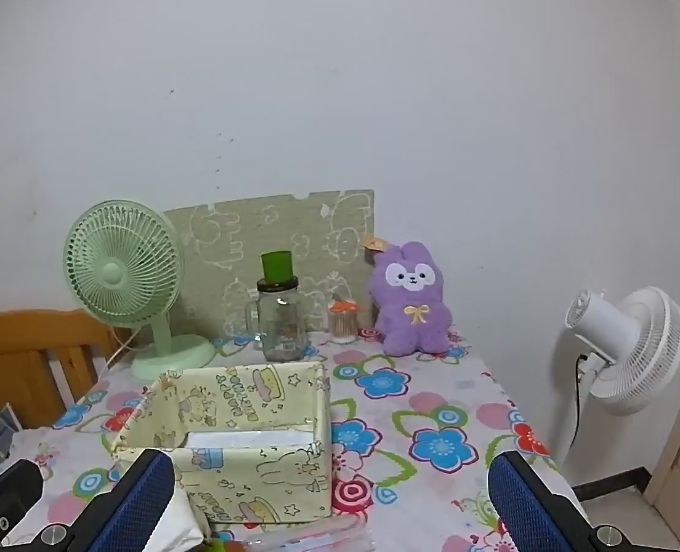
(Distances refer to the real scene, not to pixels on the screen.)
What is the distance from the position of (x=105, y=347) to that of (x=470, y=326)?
82.4cm

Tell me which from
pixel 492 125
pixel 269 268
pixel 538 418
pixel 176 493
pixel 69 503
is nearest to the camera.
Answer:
pixel 176 493

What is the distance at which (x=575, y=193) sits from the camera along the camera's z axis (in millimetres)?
736

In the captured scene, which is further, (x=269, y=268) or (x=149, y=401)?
(x=269, y=268)

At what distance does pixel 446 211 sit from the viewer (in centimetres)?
74.2

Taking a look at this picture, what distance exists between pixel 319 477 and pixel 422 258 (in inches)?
19.87

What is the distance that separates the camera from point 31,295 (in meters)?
0.732

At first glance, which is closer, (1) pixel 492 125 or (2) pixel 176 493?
(2) pixel 176 493

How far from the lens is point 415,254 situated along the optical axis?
0.713 meters

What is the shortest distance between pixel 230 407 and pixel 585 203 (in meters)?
0.841

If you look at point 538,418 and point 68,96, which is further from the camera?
point 538,418

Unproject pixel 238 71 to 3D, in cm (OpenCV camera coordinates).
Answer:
(-19.5, -42.0, 66.4)

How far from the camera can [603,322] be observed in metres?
0.610

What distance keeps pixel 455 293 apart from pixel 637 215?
1.848 feet

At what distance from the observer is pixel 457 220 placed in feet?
2.445

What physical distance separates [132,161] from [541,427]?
46.78 inches

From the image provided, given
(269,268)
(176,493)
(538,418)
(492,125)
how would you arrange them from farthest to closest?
1. (538,418)
2. (492,125)
3. (269,268)
4. (176,493)

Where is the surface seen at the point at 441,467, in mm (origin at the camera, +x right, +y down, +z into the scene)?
(111, 201, 358)

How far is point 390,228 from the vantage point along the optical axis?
746 mm

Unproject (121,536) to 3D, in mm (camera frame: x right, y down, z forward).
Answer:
(-51, 57, 61)

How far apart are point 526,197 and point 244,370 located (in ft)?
2.188

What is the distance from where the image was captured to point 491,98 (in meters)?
0.690

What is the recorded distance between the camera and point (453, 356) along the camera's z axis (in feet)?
2.036
